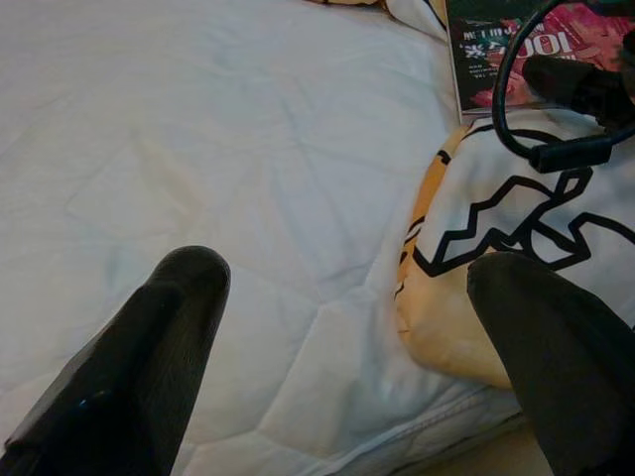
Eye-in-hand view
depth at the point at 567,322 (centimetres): 6.9
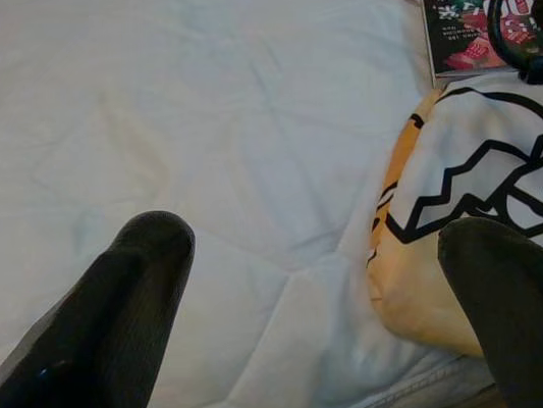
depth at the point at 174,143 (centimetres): 31.9
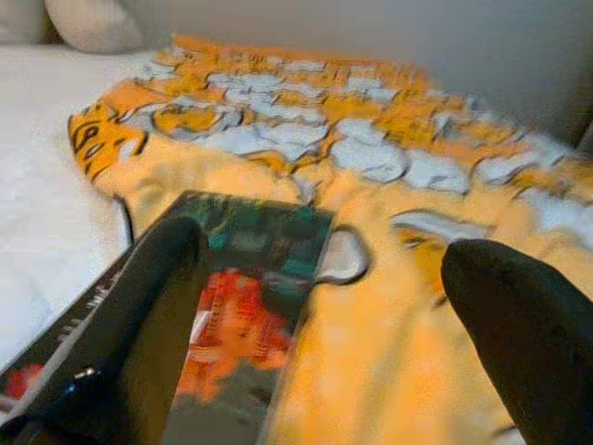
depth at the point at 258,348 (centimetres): 19.9
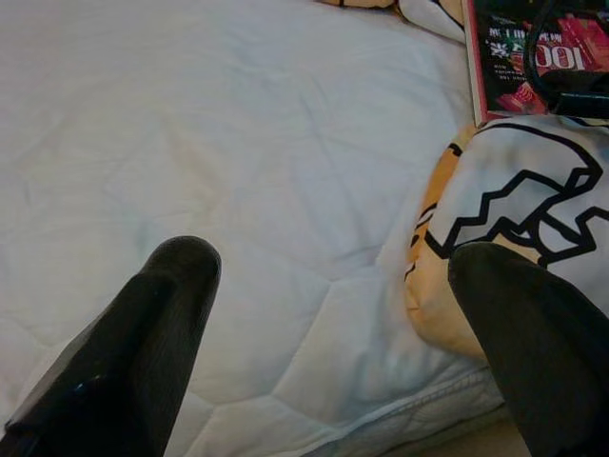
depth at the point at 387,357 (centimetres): 25.8
